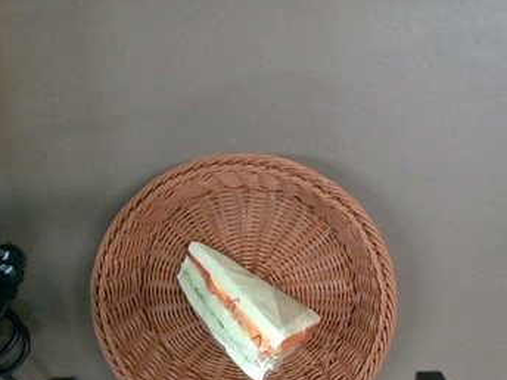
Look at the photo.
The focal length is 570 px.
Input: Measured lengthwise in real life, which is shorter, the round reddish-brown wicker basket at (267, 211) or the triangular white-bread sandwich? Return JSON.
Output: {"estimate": "triangular white-bread sandwich"}
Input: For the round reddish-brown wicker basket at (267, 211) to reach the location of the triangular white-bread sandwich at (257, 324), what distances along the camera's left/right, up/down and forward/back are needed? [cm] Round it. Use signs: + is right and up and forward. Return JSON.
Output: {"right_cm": 0, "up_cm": -10, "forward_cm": -8}
